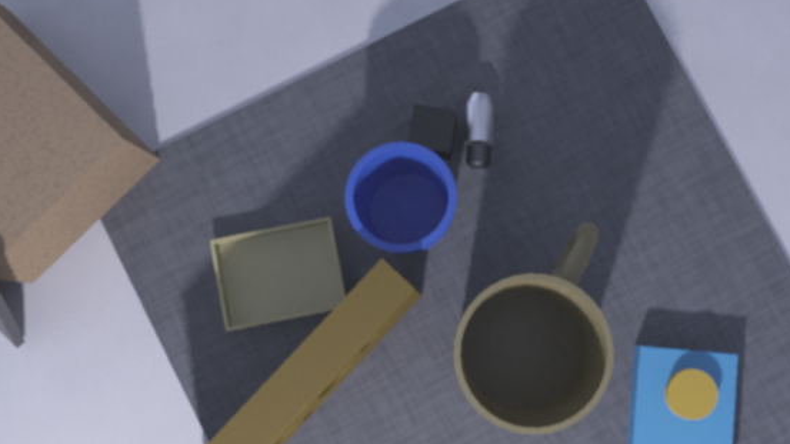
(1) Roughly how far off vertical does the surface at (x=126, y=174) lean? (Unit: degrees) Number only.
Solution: 0
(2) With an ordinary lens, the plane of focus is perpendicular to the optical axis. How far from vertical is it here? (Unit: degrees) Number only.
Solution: 82
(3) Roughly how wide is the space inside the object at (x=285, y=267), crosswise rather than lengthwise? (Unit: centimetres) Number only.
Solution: 4.8
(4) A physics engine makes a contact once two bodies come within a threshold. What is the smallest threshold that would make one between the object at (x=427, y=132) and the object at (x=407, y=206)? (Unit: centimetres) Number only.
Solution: 0.7
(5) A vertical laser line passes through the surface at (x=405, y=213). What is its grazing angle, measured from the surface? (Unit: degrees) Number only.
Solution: 90
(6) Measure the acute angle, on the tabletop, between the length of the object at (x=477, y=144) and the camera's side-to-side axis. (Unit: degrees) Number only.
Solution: 87
